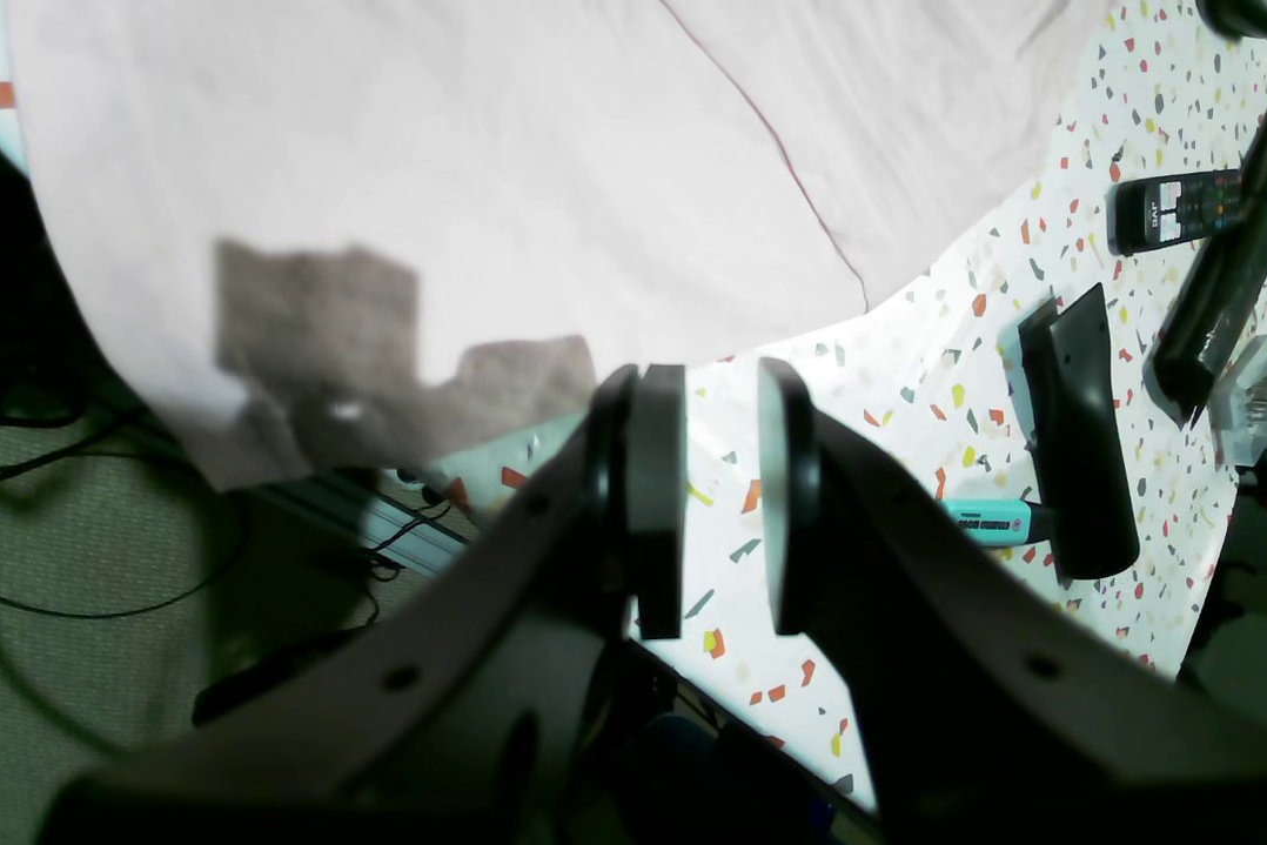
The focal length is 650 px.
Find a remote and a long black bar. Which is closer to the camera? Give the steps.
Remote: at (1178, 206), depth ≈ 41.7 cm
Long black bar: at (1238, 248), depth ≈ 46.7 cm
Depths: 41.7 < 46.7
Answer: remote
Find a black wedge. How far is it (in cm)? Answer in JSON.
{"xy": [1078, 435], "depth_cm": 37.7}
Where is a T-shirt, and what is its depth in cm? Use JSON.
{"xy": [491, 175], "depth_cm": 20.0}
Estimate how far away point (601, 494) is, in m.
0.087
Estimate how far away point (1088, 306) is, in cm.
36.9
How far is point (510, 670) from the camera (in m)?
0.064
